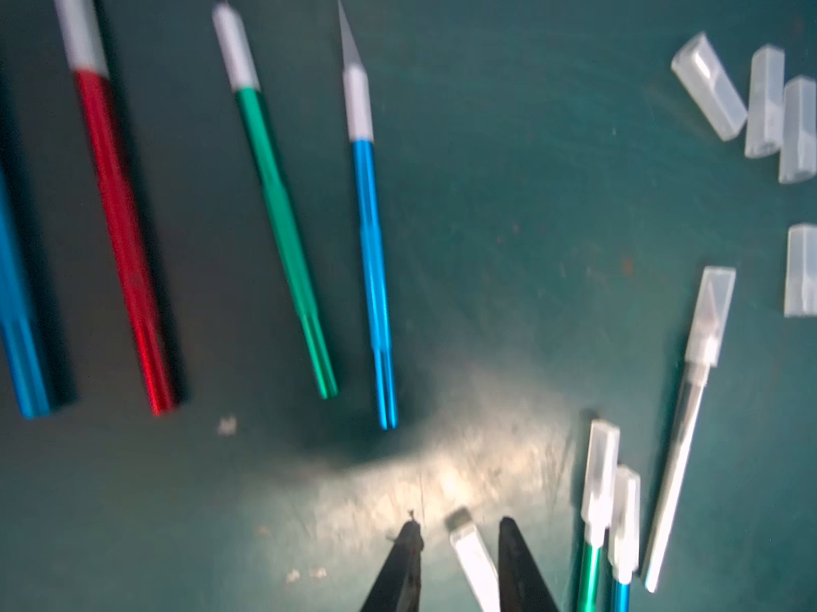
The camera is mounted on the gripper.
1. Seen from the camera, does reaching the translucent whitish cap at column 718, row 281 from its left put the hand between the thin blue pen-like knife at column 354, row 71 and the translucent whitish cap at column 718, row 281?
yes
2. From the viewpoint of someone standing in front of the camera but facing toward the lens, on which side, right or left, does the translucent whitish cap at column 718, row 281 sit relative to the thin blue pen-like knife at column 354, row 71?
left
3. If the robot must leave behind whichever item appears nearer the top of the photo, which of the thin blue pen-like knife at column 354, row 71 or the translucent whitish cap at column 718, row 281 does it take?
the translucent whitish cap
